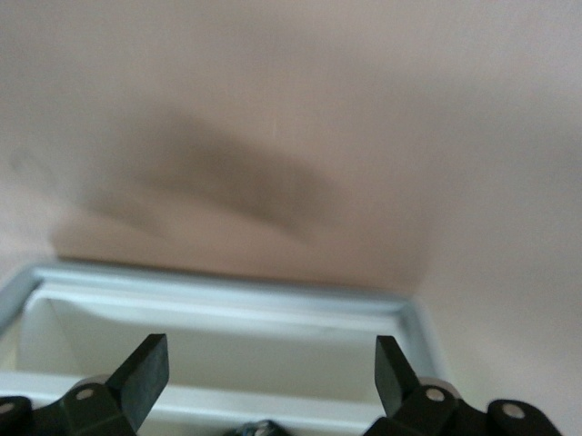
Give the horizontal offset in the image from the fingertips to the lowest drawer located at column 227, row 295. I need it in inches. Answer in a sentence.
In the left-right direction, the lowest drawer located at column 227, row 295 is displaced from the claw by 1.4 in left.

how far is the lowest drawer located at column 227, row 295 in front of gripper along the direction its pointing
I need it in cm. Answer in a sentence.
In the gripper's forward direction, the gap from the tips to the lowest drawer located at column 227, row 295 measures 8.5 cm.

